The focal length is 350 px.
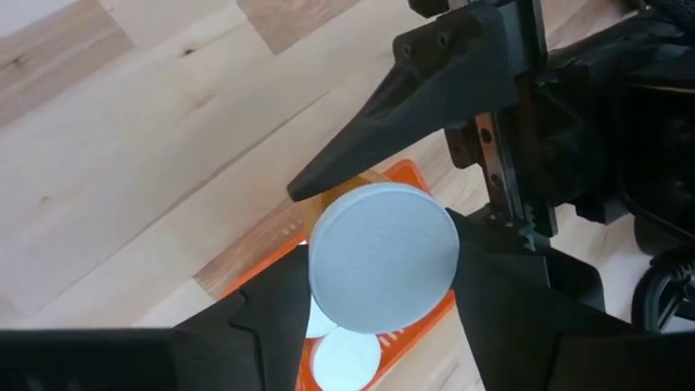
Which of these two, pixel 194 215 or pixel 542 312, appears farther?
pixel 194 215

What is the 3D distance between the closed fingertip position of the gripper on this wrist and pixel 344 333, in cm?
12.6

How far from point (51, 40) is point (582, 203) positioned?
297 mm

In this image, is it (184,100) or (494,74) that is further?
(184,100)

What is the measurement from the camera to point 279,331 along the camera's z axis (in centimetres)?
7.1

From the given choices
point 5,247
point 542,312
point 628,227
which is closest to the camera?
point 542,312

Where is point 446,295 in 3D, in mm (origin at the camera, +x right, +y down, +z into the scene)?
(72, 72, 258)

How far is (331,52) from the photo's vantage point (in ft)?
0.92

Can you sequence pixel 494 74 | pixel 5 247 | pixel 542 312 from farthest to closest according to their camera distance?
pixel 5 247
pixel 494 74
pixel 542 312

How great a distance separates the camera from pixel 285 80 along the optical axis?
0.27 metres

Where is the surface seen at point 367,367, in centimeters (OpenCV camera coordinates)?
(1.2, 10.7, 22.2)

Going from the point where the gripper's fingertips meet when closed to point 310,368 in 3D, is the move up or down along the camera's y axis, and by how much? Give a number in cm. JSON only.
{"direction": "down", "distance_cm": 8.5}

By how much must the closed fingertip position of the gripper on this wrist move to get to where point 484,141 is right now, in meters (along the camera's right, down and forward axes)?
(0.045, -0.042, 0.036)

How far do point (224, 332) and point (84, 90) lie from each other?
23.5 centimetres

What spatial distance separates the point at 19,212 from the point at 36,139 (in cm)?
4.5

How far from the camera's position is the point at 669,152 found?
10.2 centimetres

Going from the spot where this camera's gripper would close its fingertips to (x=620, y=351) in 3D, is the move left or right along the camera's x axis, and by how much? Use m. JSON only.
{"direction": "right", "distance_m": 0.026}

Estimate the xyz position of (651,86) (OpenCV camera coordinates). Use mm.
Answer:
(89, -33, 103)

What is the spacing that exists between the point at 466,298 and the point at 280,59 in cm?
23.1

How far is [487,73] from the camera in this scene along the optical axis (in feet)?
0.34

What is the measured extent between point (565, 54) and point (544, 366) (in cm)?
11.5

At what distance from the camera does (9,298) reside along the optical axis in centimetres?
20.7

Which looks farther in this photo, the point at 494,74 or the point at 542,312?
the point at 494,74

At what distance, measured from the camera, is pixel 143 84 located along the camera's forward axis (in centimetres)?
23.1

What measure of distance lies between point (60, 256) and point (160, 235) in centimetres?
5.7

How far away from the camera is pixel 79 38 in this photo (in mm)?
217

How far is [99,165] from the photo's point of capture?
0.730 ft
